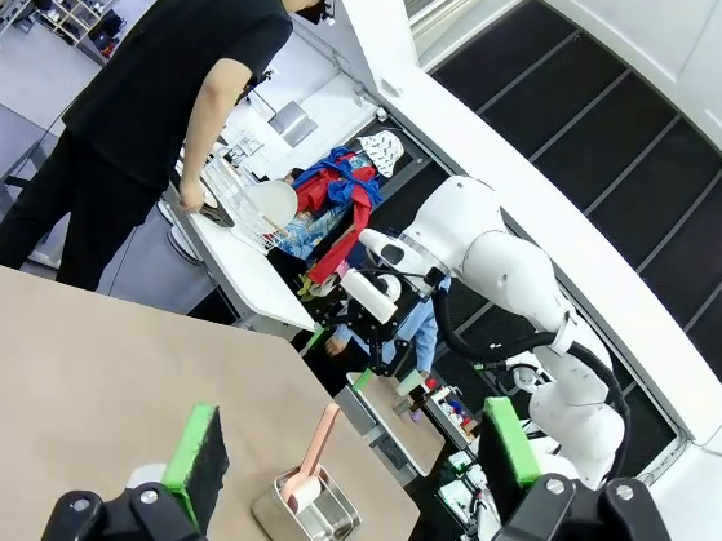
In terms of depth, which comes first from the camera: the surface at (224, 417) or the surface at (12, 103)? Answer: Pretty sure it's the surface at (224, 417).
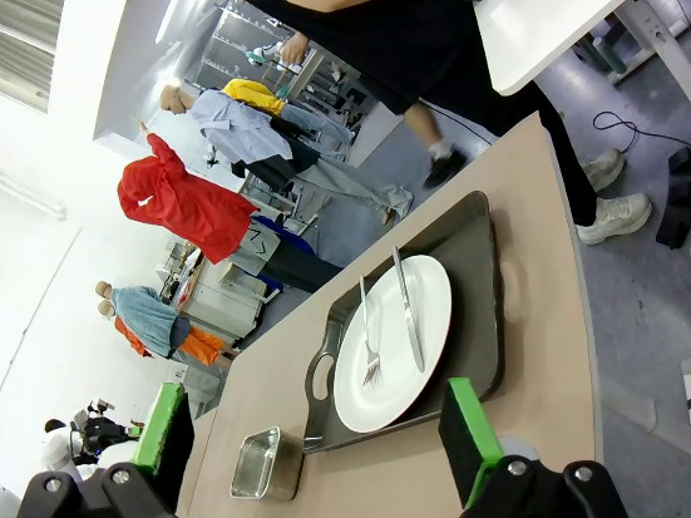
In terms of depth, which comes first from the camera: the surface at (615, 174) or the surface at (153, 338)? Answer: Pretty sure it's the surface at (615, 174).
